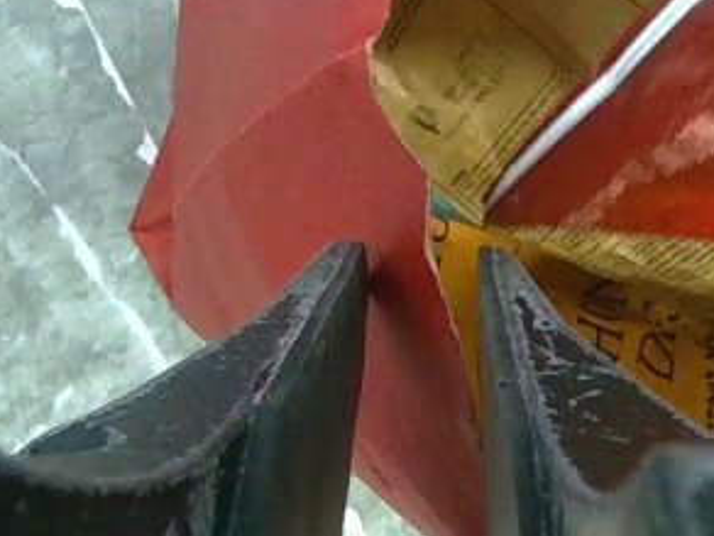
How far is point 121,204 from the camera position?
0.371m

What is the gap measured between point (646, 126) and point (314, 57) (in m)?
0.053

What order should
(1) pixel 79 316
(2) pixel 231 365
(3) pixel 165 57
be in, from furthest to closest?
(3) pixel 165 57, (1) pixel 79 316, (2) pixel 231 365

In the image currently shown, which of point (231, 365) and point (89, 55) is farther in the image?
point (89, 55)

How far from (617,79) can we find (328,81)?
0.045m

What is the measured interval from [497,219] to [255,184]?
0.045 m

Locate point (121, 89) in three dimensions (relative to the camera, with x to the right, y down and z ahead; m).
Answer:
(-0.091, -0.070, 0.378)

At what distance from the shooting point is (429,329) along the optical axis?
137 millimetres

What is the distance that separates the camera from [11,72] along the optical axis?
0.370 metres

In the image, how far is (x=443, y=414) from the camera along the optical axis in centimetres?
14.1

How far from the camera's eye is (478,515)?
0.456 feet

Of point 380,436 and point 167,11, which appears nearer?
point 380,436

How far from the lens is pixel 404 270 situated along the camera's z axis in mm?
140

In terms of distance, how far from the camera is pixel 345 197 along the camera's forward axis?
14.9 cm

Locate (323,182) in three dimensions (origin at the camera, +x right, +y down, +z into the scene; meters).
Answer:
(-0.005, -0.014, 0.152)

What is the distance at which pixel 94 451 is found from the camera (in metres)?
0.078

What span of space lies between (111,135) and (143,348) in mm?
286

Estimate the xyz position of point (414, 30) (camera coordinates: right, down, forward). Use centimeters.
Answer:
(1.4, -5.9, 23.4)

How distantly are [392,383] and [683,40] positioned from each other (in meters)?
0.068

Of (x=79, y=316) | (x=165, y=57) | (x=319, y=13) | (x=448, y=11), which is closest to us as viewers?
(x=319, y=13)

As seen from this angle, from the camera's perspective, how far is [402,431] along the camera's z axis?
0.509 ft

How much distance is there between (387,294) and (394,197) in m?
0.017
